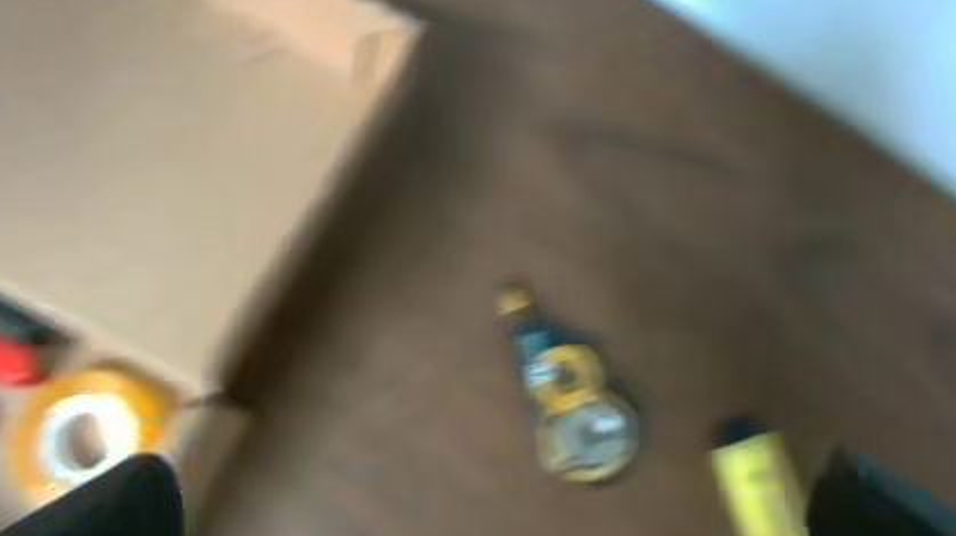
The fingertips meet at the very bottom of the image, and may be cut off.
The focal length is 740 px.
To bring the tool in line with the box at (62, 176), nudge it left.
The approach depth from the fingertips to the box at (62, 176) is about 16.1 cm.
